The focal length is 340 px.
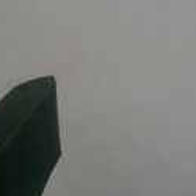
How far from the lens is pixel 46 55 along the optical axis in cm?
22.7

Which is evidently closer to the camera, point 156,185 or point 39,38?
point 156,185

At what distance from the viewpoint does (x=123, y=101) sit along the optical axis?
0.646ft

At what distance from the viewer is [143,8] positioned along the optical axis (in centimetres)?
25.9

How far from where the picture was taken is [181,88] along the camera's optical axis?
20.1 centimetres

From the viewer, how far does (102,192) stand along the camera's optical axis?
16.0cm

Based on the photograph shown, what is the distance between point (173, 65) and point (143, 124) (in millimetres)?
52

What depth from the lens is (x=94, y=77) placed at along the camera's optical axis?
0.690 ft

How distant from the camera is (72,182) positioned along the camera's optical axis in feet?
0.54

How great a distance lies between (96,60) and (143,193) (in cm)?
9.6

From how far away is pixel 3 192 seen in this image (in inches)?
2.83

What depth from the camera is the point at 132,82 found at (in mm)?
206

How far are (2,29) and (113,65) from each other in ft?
0.29

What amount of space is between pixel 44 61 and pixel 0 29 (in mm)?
51

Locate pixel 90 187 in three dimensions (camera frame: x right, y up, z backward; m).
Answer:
(-0.003, -0.041, -0.162)

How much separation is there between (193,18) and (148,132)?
11.3 centimetres

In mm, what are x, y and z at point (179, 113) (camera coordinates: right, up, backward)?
(46, -9, -188)

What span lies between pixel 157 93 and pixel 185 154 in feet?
0.14

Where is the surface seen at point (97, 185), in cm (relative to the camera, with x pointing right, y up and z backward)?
(0.1, -4.0, -16.2)

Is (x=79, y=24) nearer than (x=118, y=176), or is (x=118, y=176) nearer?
(x=118, y=176)
